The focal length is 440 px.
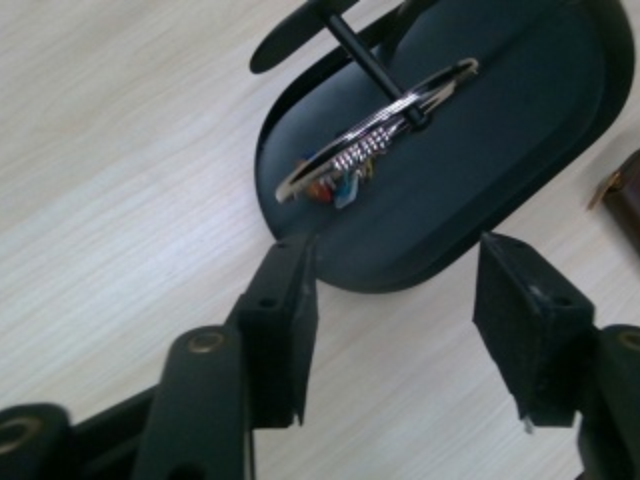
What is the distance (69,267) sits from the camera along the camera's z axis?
11.12 inches

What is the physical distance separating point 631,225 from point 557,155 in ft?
0.24

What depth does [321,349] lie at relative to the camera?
0.30 m

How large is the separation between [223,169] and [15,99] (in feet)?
0.42

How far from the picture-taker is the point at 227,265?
0.29m

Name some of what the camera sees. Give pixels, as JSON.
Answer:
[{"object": "ring", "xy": [383, 137]}]

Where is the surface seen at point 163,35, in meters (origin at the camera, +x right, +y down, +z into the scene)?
(-0.101, -0.132, 0.288)

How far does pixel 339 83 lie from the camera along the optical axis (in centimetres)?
29.7

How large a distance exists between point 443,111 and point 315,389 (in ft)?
0.70

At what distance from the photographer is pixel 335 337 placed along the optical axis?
29.7cm

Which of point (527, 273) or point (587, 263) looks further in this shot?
point (587, 263)

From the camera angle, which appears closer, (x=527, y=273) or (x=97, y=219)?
(x=527, y=273)

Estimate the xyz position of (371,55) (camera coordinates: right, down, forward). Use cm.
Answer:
(1.4, -5.1, 11.8)

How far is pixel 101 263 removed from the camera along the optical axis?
0.28m

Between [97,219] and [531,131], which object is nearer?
[97,219]

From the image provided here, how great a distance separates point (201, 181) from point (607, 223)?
300 mm

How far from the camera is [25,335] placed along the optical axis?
0.918 feet

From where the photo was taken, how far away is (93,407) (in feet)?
0.93
